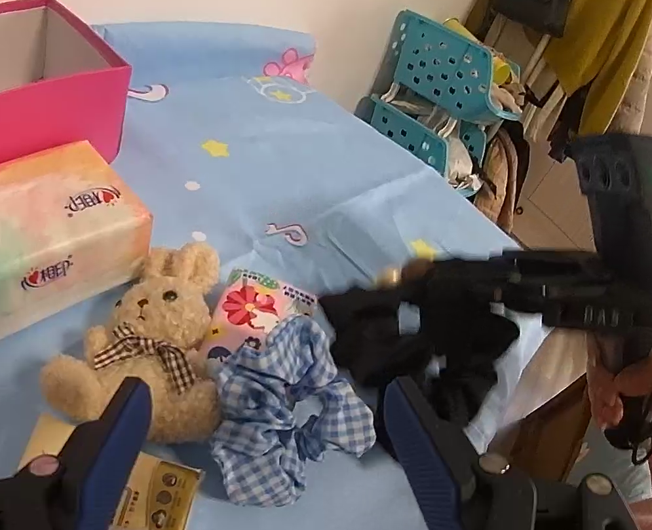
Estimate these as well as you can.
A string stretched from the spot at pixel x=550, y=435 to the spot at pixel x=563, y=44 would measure 1.075m.
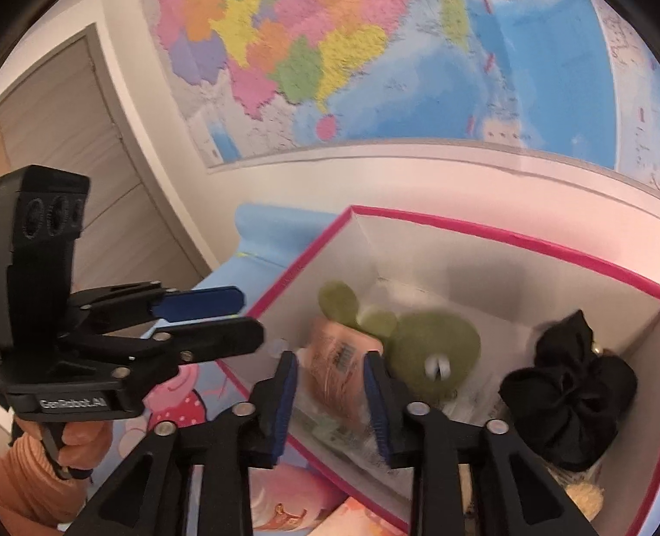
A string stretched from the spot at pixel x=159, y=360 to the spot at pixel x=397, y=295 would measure 0.227m.
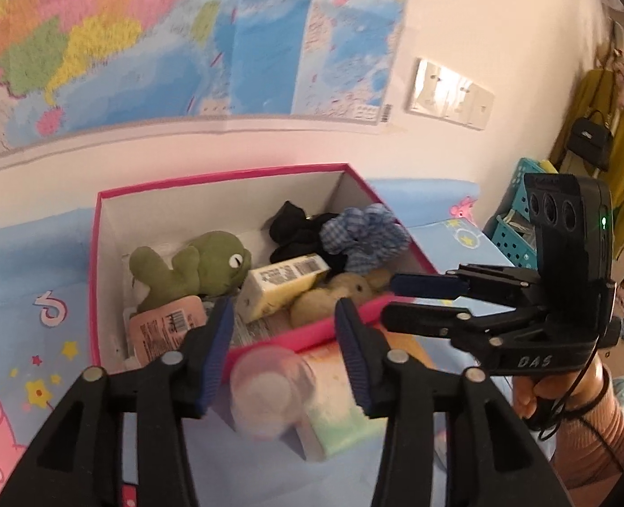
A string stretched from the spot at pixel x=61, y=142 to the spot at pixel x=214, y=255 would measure 0.214m.
